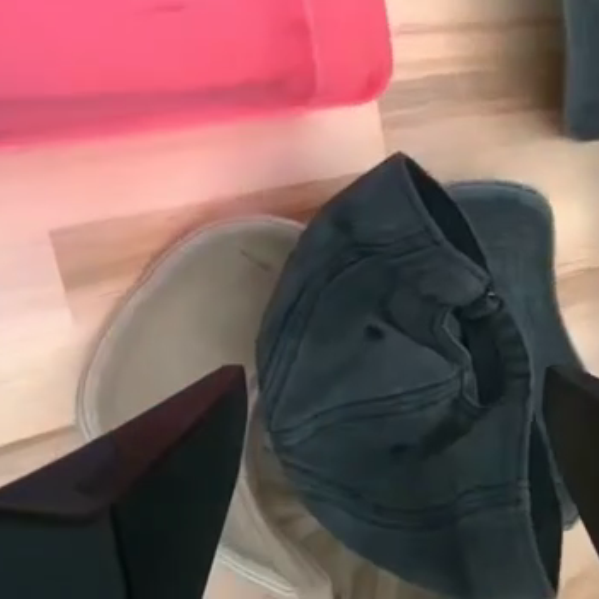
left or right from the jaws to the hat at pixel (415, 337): Right.
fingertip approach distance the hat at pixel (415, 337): 0.14 m.
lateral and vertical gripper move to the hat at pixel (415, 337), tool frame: Right: 0.02 m and down: 0.05 m.
